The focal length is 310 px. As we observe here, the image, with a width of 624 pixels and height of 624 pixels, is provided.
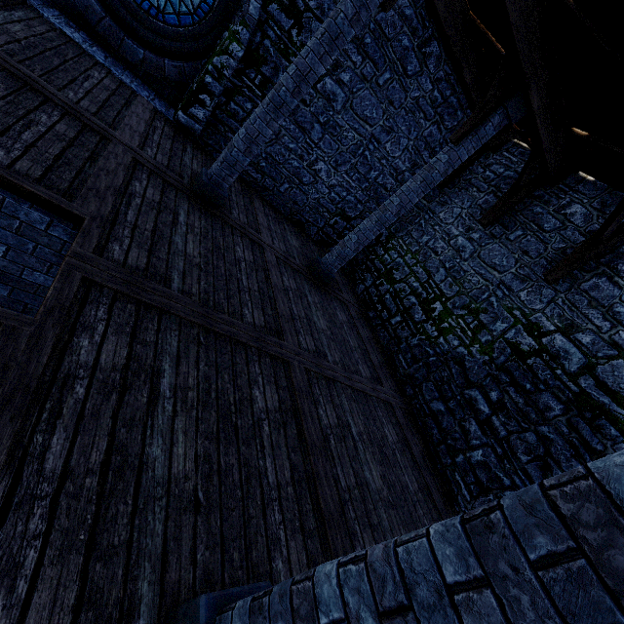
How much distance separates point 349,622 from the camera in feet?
4.14

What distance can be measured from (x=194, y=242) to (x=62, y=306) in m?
2.42

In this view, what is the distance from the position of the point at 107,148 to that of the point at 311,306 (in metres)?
4.25

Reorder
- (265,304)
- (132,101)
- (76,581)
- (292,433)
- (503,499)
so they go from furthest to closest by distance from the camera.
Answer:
(132,101) > (265,304) > (292,433) > (76,581) > (503,499)

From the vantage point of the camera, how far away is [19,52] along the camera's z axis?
437cm

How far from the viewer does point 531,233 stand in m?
7.23

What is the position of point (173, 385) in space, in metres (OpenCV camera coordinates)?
(-1.30, 0.69, 2.91)

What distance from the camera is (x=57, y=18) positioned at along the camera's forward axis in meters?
5.94

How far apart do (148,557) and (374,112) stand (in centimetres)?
944

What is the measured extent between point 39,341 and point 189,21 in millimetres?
8151

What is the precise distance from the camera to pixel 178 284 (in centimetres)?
387

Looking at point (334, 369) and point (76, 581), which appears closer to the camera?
point (76, 581)

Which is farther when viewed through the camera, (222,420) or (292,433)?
(292,433)

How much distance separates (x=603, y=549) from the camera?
905mm

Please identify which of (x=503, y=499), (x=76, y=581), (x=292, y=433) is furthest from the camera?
(x=292, y=433)

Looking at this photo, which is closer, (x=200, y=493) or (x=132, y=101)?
(x=200, y=493)

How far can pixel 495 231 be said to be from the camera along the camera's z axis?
25.8 ft

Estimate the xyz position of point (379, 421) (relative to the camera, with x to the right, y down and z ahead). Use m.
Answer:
(1.23, 1.99, 5.65)

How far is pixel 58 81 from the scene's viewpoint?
465 centimetres

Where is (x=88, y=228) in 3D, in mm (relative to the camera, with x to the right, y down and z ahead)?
(-2356, -878, 3285)

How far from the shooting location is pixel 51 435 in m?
2.01

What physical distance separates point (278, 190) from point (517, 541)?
29.9 feet

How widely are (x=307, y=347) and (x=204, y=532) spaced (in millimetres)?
3278
